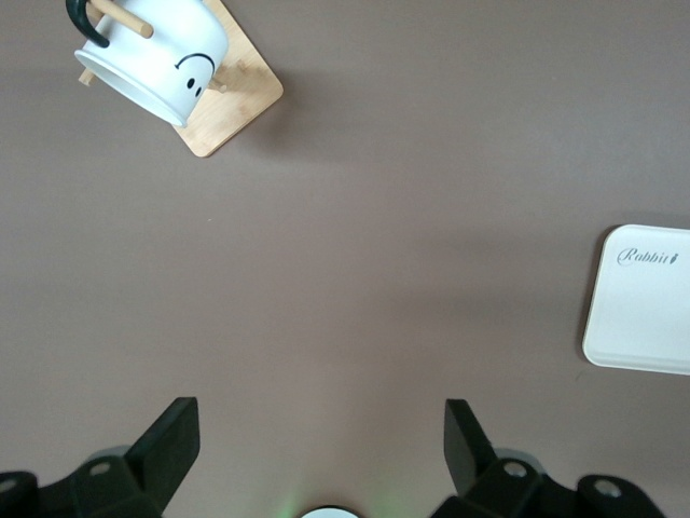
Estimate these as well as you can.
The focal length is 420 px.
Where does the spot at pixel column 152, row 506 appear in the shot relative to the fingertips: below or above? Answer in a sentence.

The spot at pixel column 152, row 506 appears below the fingertips in the shot.

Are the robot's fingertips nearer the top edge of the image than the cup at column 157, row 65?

No.

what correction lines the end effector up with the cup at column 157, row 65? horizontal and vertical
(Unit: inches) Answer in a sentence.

For the TCP to aim directly at the cup at column 157, row 65, the required in-plane correction is 5.4 inches to the left and 7.9 inches up.

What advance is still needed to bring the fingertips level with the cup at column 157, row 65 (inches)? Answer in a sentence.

In the pointing direction, the distance still to close between the jaws and the cup at column 157, row 65 is 6.8 inches.

